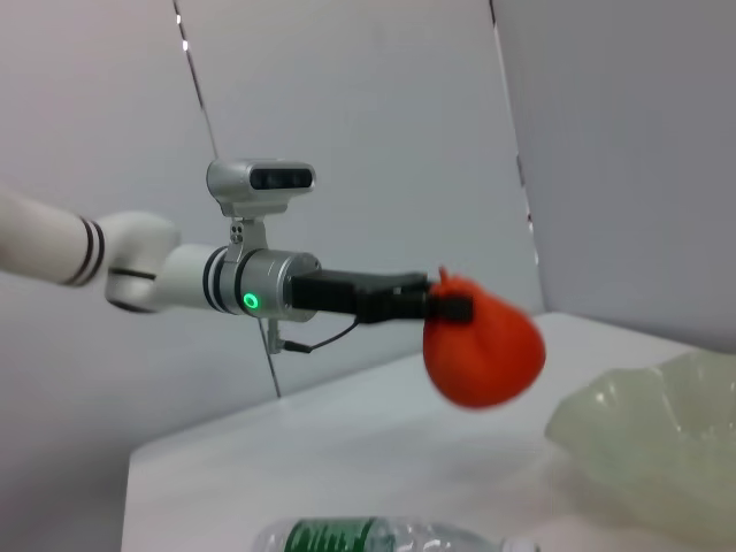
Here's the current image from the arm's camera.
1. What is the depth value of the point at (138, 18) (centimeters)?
Approx. 80.9 centimeters
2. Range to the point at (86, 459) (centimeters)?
Approx. 84.6 centimeters
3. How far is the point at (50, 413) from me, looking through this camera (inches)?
Approx. 32.5 inches
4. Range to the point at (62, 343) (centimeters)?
Approx. 82.1 centimeters
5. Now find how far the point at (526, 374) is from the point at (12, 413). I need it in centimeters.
Approx. 62.6 centimeters
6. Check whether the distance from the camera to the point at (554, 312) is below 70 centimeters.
Nope
